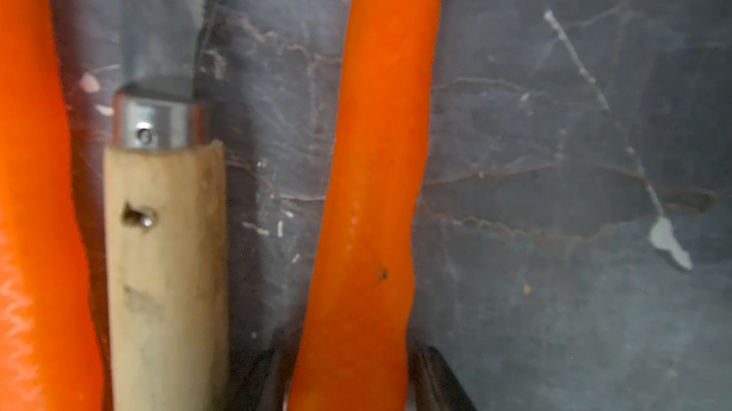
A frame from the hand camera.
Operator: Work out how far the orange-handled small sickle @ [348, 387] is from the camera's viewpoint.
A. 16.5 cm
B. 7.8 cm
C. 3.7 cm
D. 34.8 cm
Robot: B. 7.8 cm
